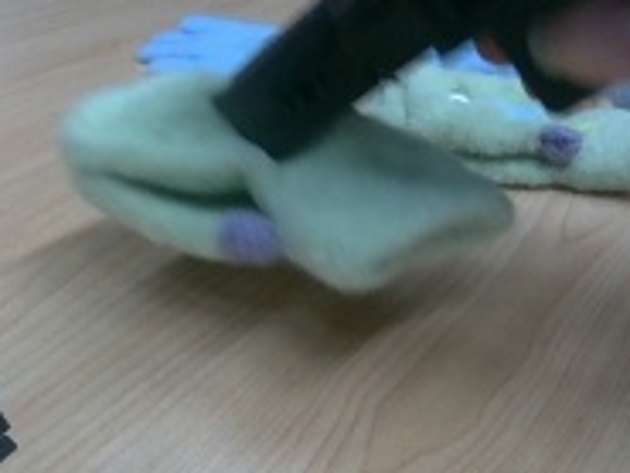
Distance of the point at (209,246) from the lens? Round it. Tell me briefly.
The point at (209,246) sits about 19 centimetres away.
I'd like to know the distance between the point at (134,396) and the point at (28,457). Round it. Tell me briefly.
Looks like 3 centimetres.
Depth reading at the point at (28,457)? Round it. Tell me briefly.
Estimated at 16 centimetres.
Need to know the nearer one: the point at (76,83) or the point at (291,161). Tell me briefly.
Should be the point at (291,161).
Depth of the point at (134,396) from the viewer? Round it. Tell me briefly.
18 centimetres or so.
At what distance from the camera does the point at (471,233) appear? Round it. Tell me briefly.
Looks like 20 centimetres.
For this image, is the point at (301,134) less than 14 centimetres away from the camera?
no
